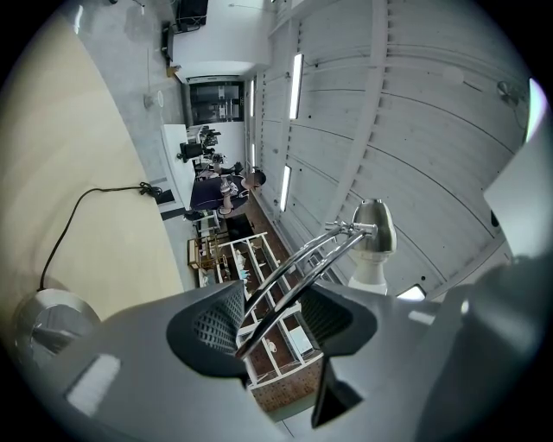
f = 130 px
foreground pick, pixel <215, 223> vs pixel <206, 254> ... Pixel <206, 254>.
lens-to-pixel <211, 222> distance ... 14.4 feet.
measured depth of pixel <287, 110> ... 8.9 feet.
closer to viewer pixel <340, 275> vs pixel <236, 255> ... Pixel <340, 275>.
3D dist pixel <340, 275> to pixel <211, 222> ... 14.1 feet.
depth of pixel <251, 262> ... 11.5 feet.
